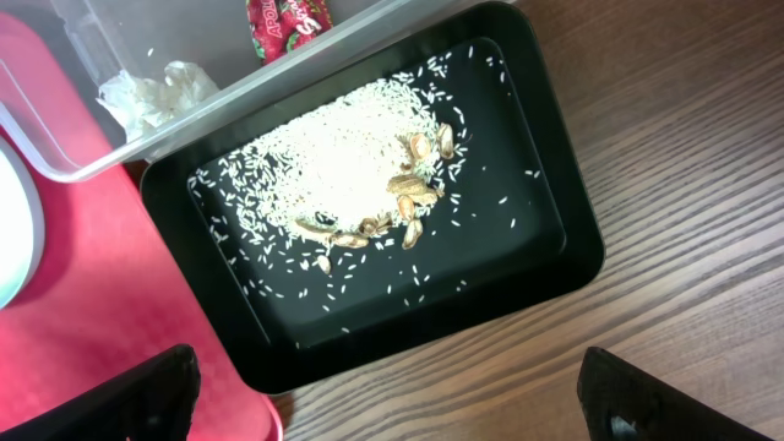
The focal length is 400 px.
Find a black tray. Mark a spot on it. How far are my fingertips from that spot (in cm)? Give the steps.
Where the fingertips would meet: at (387, 365), depth: about 9.5 cm
Black tray: at (529, 262), depth: about 29.5 cm
Ahead = object depth - fingertip depth = 29.5 - 9.5 = 20.0 cm
Right of the fingertips: about 10.6 cm
Down from the fingertips: about -0.3 cm
Straight-line distance = sqrt(ahead^2 + right^2 + down^2) = sqrt(20.0^2 + 10.6^2 + (-0.3)^2) = 22.6 cm
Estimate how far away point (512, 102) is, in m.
0.271
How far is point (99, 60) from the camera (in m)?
0.279
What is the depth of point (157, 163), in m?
0.261
